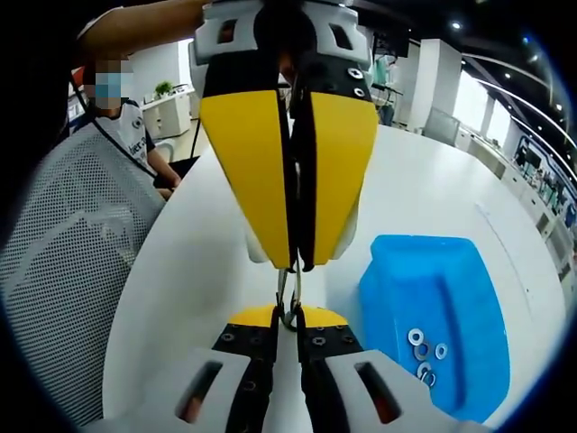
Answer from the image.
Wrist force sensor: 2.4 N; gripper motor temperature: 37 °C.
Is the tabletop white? Yes, it's white.
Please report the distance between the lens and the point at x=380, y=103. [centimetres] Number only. 162.0
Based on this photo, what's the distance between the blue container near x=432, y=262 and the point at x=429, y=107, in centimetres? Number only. 417.3
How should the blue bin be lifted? Keep it level, gripping the rim.
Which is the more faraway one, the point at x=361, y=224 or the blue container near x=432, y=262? point at x=361, y=224
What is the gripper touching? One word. Ring
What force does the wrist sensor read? The wrist force sensor reads 2.4 N.
